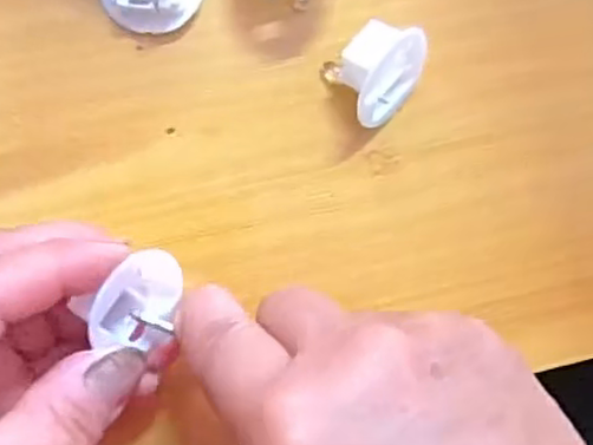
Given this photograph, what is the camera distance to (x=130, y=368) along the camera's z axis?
8.59 inches

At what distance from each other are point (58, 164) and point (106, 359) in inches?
2.93

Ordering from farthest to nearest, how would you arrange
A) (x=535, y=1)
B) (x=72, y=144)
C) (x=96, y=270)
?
(x=535, y=1) > (x=72, y=144) > (x=96, y=270)

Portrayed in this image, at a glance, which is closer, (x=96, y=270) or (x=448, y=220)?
(x=96, y=270)

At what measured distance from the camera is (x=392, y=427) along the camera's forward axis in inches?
6.90

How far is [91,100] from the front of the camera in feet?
0.850

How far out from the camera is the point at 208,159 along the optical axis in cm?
26.7

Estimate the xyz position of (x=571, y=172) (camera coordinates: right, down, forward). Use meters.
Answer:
(0.094, -0.017, 0.294)

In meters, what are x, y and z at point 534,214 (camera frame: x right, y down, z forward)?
(0.082, -0.003, 0.292)

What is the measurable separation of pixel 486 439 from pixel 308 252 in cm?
10.5

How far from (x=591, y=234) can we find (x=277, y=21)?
0.133 metres

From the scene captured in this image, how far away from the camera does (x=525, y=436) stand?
188 millimetres

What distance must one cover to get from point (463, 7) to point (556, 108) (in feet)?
0.154

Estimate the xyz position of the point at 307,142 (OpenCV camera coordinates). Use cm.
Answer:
(0.3, -2.6, 27.2)

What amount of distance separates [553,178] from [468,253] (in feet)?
0.132

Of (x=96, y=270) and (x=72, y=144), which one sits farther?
(x=72, y=144)

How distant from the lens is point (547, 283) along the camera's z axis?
0.965ft

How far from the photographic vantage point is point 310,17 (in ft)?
0.899

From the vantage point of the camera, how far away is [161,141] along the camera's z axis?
0.263 m

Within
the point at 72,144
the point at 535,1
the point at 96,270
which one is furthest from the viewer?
the point at 535,1

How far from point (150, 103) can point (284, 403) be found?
0.405 feet

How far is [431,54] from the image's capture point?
280mm

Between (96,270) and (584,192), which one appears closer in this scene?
(96,270)
